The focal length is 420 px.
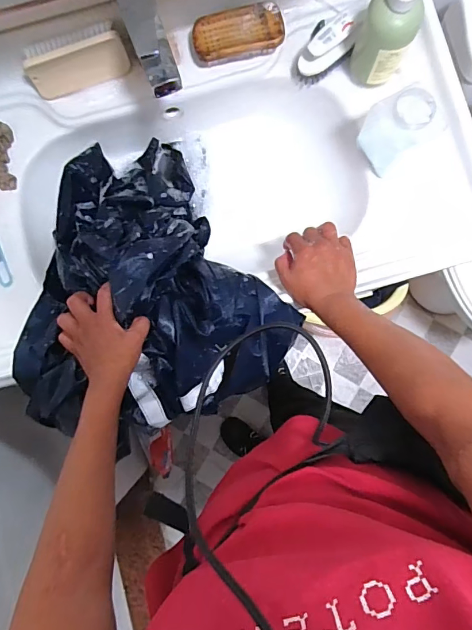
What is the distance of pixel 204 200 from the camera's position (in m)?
0.744

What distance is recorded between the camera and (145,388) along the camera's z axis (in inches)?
24.09

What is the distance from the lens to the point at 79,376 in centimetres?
55.3

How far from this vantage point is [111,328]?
0.515 metres

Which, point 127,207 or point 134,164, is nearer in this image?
point 127,207

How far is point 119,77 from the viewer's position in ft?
2.043

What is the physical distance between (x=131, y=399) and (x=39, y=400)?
12.1 cm

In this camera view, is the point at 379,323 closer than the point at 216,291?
Yes

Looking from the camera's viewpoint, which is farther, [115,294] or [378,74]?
[378,74]

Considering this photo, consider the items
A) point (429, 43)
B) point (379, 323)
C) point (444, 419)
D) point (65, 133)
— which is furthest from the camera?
point (65, 133)

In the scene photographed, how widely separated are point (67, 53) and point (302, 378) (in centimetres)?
111.1

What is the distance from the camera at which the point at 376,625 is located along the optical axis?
0.205m

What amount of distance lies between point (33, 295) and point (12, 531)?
1.149ft

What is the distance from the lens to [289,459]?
0.401m

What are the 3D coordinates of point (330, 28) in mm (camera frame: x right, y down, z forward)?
(131, -397, 583)

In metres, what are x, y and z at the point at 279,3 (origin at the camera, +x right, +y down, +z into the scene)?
(0.065, -0.462, 0.624)

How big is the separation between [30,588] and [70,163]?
0.576m

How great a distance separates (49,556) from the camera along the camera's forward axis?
338 millimetres

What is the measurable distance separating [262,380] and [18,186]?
482 mm

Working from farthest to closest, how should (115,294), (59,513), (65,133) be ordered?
(65,133), (115,294), (59,513)

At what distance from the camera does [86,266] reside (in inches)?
22.04

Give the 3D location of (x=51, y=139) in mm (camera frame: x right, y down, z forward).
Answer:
(-294, -280, 669)

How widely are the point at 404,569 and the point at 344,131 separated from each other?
1.952ft
